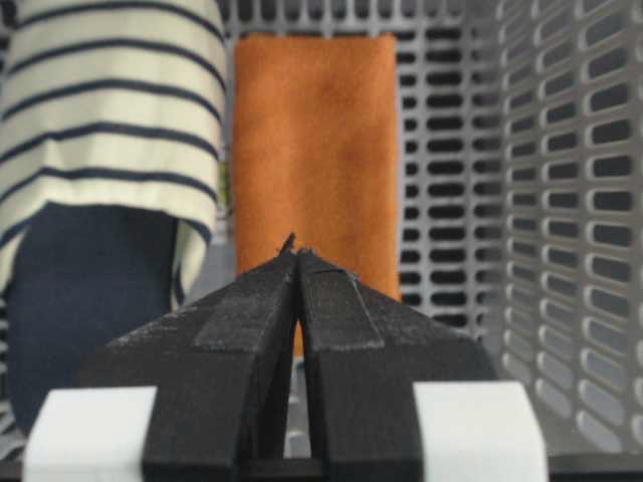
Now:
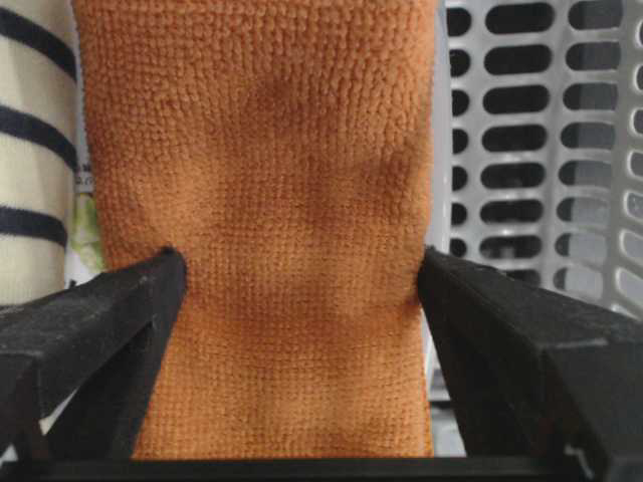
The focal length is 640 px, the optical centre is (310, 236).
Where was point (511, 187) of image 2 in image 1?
[447, 238]
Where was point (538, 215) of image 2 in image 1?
[464, 255]
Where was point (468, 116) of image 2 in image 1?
[421, 196]
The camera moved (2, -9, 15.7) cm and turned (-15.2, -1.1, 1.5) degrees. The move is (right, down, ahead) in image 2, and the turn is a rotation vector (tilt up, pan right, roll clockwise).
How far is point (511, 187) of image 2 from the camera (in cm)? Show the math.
Same point in image 1: (447, 238)
Lens distortion: small
Without the rotation = (447, 238) rotated by (15.2, 1.1, -1.5) degrees = (463, 60)
Disparity in y = 60 - 187 = -127 px
Pixels from centre = 60 - 236 = -176 px
Depth = (focal length × move down - pixels from centre × move ahead) / disparity = (640 × (-9) - (-176) × 15.7) / (-127) = (-5760 - (-2763.2)) / (-127) = -2996.8 / (-127) = 23.6 cm
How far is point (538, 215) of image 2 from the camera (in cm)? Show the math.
Same point in image 1: (464, 255)
Lens distortion: small
Without the rotation = (464, 255) rotated by (15.2, 1.1, -1.5) degrees = (480, 78)
Disparity in y = 78 - 215 = -137 px
Pixels from centre = 78 - 236 = -158 px
Depth = (focal length × move down - pixels from centre × move ahead) / disparity = (640 × (-9) - (-158) × 15.7) / (-137) = (-5760 - (-2480.6)) / (-137) = -3279.4 / (-137) = 23.9 cm
